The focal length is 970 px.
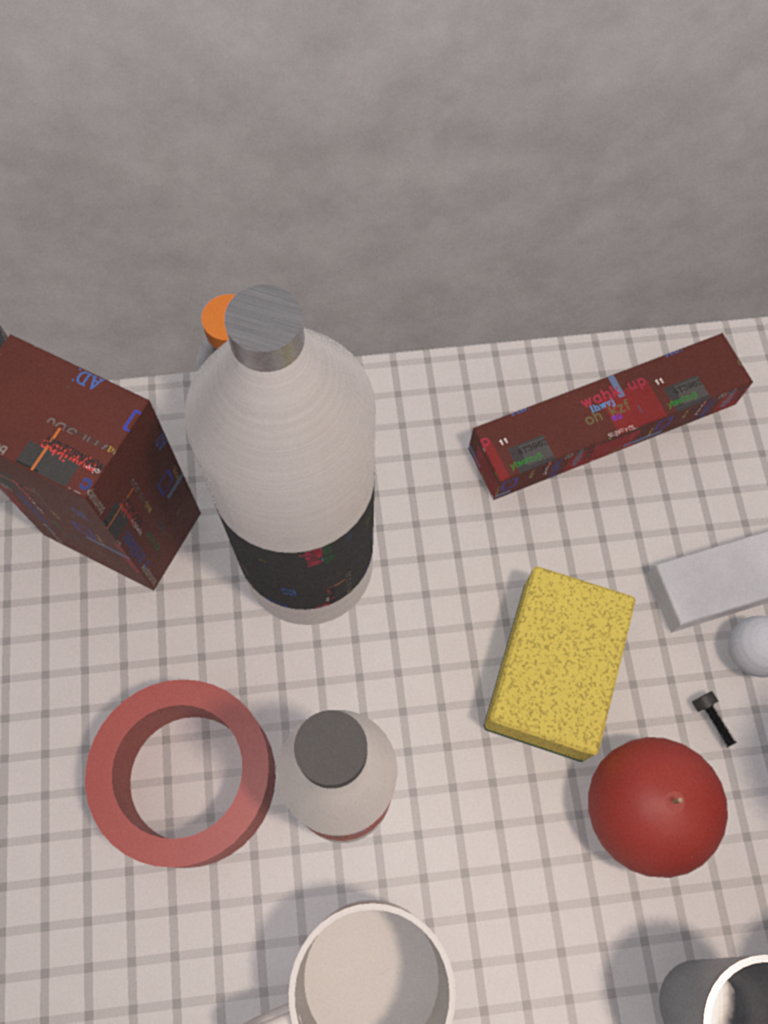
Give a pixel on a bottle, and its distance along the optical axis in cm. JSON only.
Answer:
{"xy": [336, 772], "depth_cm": 39.2}

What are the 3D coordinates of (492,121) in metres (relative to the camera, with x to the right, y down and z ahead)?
(0.087, -0.312, 0.776)

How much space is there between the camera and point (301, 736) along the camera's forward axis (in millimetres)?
397

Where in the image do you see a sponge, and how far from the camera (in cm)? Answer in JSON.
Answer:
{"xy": [560, 665], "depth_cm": 60.1}

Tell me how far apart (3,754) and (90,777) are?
0.087 meters

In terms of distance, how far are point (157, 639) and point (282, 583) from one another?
0.432 feet

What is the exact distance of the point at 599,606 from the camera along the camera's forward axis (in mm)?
615

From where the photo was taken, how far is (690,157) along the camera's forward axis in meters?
0.846

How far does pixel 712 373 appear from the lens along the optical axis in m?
0.680

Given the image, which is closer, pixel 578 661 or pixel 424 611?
pixel 578 661

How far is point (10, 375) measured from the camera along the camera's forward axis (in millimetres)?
518

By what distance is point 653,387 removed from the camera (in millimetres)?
676

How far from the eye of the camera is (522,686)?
1.957 ft

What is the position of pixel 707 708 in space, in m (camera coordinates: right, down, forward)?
(0.208, 0.126, 0.624)

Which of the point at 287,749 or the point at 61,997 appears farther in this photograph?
the point at 61,997

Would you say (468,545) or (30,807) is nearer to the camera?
(30,807)

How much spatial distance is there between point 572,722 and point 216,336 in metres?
0.310

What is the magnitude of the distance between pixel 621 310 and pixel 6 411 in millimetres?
748

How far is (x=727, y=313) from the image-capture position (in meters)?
1.109
